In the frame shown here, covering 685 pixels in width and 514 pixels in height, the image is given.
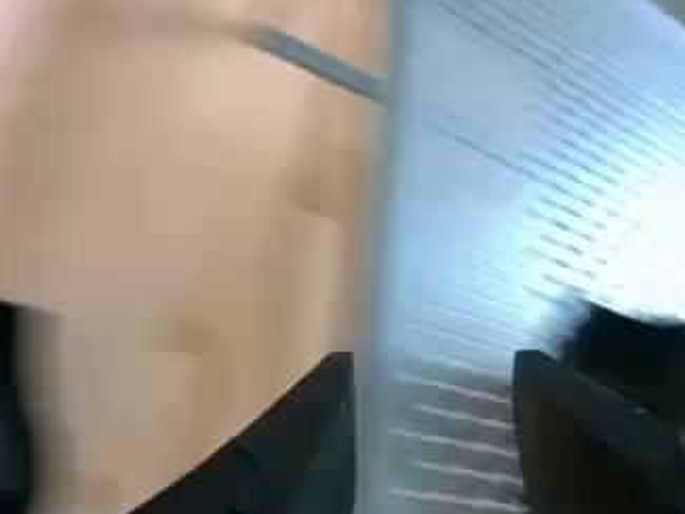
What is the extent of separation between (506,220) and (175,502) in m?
0.189

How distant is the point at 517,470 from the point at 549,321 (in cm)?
5.3

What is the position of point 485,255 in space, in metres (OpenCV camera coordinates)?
(0.047, 0.000, 0.223)

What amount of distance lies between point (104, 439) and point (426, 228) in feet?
0.564

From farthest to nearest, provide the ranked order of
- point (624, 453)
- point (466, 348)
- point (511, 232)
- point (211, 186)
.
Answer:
point (211, 186) → point (511, 232) → point (466, 348) → point (624, 453)

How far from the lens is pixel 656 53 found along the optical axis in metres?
0.323

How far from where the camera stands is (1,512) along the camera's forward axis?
0.815 ft

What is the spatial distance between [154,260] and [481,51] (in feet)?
0.578

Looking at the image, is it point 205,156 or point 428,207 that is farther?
point 205,156

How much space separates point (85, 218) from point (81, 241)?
0.011 m

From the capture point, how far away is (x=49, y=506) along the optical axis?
0.274 metres

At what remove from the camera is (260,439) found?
0.074m

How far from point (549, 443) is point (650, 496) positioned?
26mm

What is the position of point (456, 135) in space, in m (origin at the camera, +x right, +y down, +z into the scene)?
(0.039, -0.041, 0.233)

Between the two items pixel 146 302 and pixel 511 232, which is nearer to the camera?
pixel 511 232

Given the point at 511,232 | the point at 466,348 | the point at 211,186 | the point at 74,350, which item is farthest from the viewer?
the point at 211,186

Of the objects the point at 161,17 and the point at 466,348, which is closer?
the point at 466,348

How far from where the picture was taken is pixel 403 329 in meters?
0.197

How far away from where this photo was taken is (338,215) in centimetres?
39.1

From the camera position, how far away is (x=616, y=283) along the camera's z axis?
257 mm

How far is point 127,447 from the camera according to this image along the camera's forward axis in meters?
0.296

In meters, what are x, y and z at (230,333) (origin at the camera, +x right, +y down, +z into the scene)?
(-0.054, 0.037, 0.336)

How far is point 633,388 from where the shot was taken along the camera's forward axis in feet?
0.798
